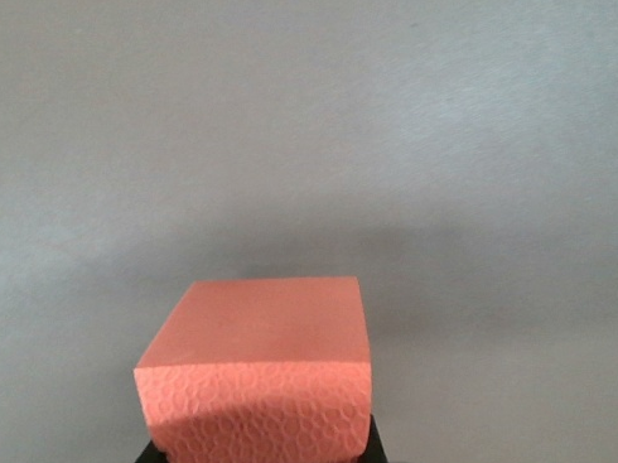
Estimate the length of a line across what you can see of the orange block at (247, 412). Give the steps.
Physical span ≈ 5.6 cm
Opposite edges: (144, 414), (370, 411)
Span in the image = √((370 - 144)² + (414 - 411)²) = 226 px
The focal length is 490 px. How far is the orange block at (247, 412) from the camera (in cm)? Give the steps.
Distance from the camera = focal length · physical span / span in the image = 490 · 5.6 / 226 = 12.1 cm
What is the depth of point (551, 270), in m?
0.244
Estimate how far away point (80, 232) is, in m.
0.277
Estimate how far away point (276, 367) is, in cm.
11.6
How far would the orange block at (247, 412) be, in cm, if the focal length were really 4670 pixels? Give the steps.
Distance from the camera = focal length · physical span / span in the image = 4670 · 5.6 / 226 = 115.7 cm
